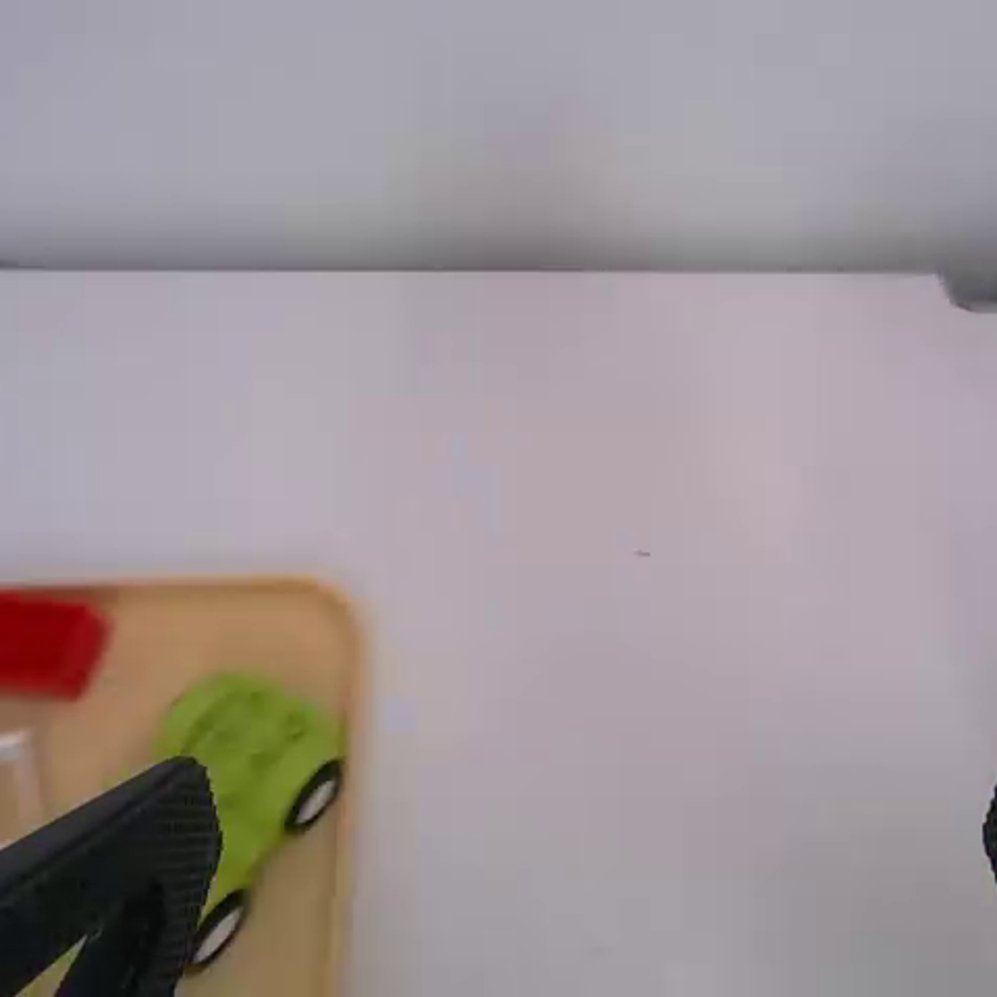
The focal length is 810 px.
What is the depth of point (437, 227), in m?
0.45
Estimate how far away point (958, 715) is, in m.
0.33
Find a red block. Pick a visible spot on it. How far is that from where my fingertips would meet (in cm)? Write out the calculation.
Where the fingertips would meet: pixel (605, 800), depth ≈ 9.5 cm
Red block: pixel (3, 642), depth ≈ 29.5 cm
Ahead = object depth - fingertip depth = 29.5 - 9.5 = 20.0 cm
Right of the fingertips ≈ -22.0 cm
Down from the fingertips ≈ 1.6 cm
Straight-line distance = √(ahead² + right² + down²) = √(20.0² + (-22.0)² + 1.6²) = 29.8 cm
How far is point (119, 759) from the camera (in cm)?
29.6
